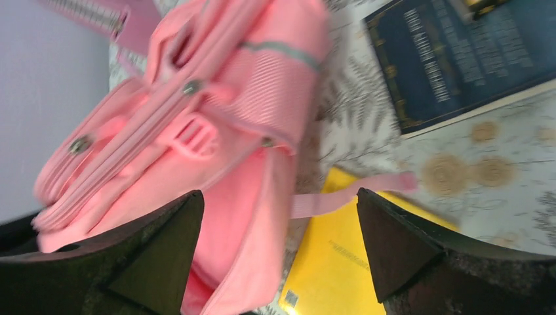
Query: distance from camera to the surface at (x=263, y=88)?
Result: 10.0in
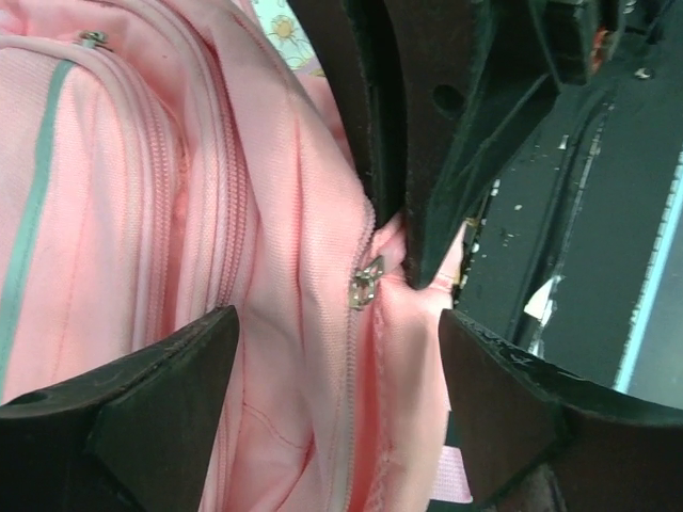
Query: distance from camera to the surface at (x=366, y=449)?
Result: 5.9in
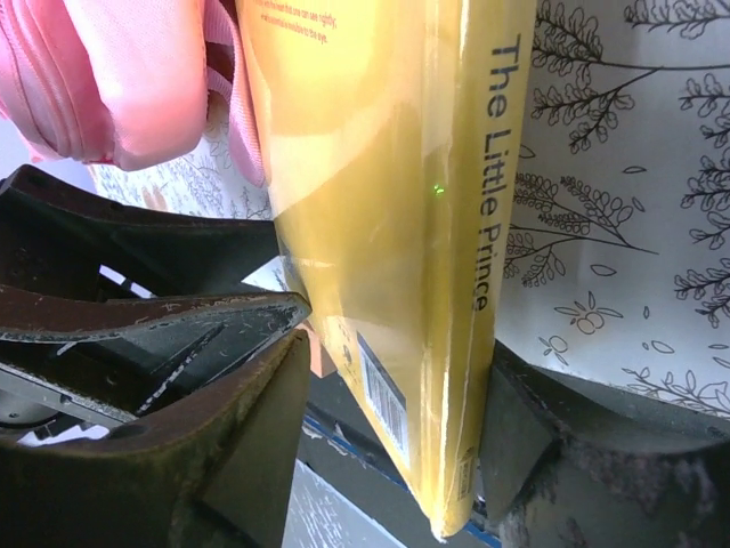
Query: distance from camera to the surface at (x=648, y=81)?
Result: 3.8in
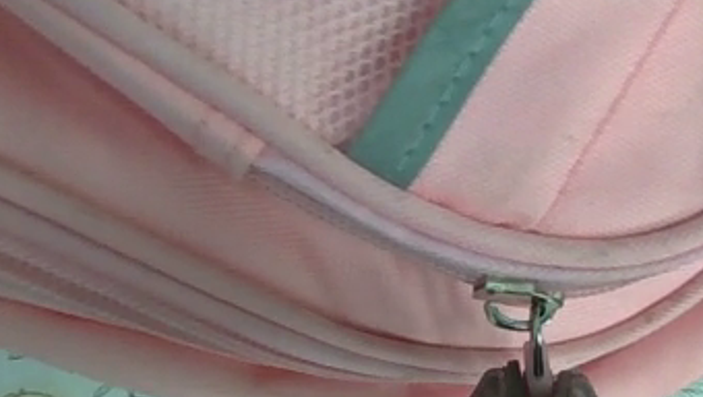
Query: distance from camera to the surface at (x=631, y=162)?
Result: 5.0in
